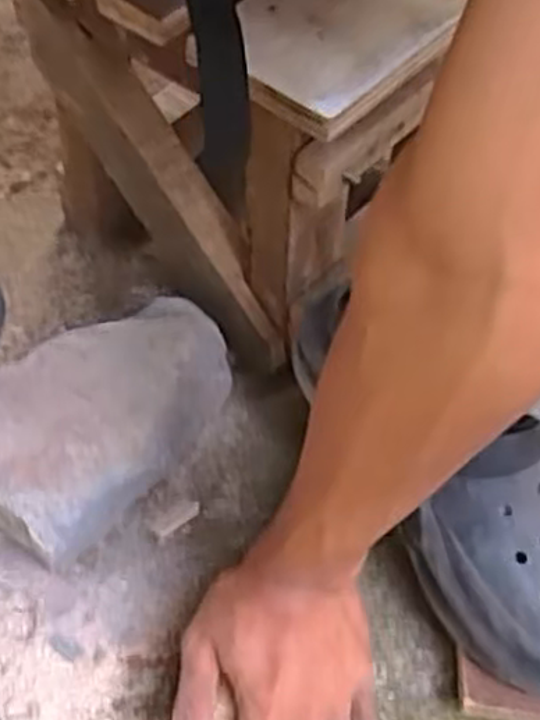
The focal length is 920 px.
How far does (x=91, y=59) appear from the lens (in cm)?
61.6

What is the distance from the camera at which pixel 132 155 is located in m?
0.630

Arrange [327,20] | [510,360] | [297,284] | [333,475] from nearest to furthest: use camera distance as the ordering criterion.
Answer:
[510,360] < [333,475] < [327,20] < [297,284]

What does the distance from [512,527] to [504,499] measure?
0.66 inches

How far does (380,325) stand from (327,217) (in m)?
0.308

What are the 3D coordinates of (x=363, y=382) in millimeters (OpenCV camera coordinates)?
(34, 9, 348)

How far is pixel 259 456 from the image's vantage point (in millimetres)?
662

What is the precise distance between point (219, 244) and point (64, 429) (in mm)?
172

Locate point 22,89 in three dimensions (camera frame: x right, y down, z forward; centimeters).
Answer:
(-24.2, -26.1, 89.8)

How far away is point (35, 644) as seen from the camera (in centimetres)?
56.1

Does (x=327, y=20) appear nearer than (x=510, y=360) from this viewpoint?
No

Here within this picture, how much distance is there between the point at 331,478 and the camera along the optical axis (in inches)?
15.38

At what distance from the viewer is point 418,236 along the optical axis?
0.301 m

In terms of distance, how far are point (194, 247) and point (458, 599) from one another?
29.6cm

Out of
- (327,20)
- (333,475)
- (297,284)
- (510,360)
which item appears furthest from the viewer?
(297,284)

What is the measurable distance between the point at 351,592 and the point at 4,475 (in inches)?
8.79

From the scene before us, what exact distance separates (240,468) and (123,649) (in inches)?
6.09

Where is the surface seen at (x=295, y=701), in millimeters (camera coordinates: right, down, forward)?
(13, 180, 475)

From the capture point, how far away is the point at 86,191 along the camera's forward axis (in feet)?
2.419

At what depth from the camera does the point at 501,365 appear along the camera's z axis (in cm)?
30.7

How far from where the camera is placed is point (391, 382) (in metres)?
0.334

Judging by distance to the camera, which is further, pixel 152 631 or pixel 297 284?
pixel 297 284

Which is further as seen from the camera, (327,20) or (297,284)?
(297,284)
